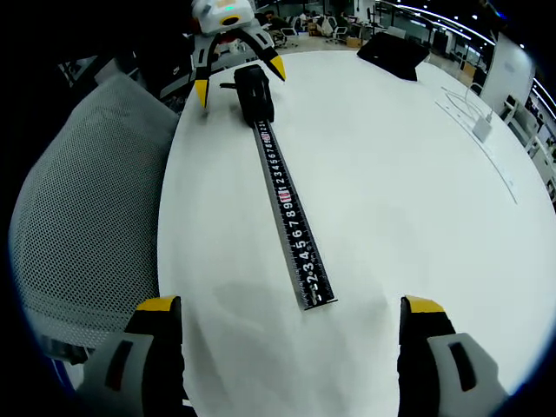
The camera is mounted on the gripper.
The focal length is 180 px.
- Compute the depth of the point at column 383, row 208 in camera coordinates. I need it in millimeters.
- That's 165 mm.
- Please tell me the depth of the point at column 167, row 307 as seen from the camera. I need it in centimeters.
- I'd estimate 7.0 cm.
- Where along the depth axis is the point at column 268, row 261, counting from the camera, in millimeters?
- It's about 157 mm away.
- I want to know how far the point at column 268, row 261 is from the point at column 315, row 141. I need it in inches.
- Around 6.1 in.
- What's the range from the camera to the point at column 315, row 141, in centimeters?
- Close to 21.9 cm.
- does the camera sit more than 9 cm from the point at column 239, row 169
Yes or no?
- Yes.
